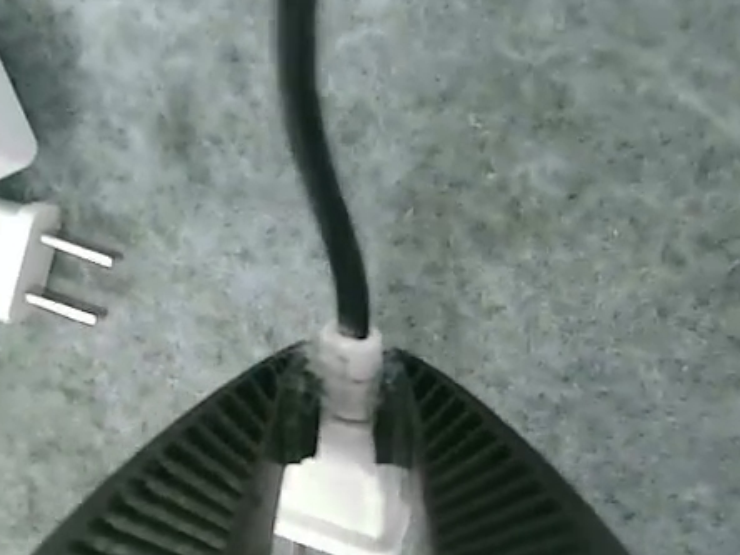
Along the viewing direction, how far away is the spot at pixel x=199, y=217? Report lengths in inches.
Along the camera's viewing axis, the spot at pixel x=199, y=217 is 6.0in out.
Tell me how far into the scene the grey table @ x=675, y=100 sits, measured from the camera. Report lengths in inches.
The distance between the lens and the grey table @ x=675, y=100 is 5.6in.
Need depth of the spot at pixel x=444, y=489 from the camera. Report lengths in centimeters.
Measured from the camera, the spot at pixel x=444, y=489 is 9.8cm away.
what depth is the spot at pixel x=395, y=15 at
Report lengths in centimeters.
The spot at pixel x=395, y=15 lies at roughly 14.1cm from the camera.
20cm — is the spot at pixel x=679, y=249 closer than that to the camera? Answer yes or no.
yes
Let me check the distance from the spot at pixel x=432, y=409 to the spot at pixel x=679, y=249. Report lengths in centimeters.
The vector from the spot at pixel x=432, y=409 to the spot at pixel x=679, y=249 has a length of 6.9cm.
